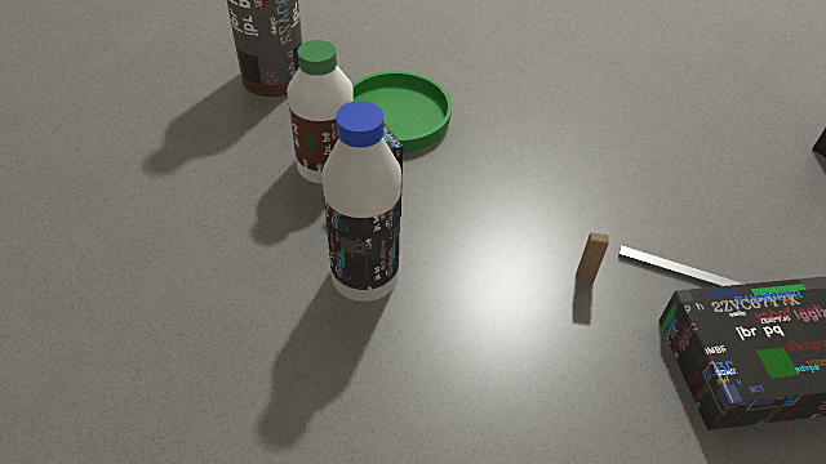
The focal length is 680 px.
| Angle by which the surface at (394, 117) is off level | 0 degrees |
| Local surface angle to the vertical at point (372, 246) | 0 degrees |
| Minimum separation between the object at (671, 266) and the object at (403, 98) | 8 in |
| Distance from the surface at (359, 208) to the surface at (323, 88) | 6 in |
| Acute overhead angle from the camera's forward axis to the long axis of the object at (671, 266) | 70 degrees |
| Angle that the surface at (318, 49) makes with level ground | 0 degrees |
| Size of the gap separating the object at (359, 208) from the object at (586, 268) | 6 in |
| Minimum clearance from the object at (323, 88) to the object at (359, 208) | 3 in |
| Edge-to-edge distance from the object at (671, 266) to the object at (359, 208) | 7 in |
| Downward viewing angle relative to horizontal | 49 degrees |
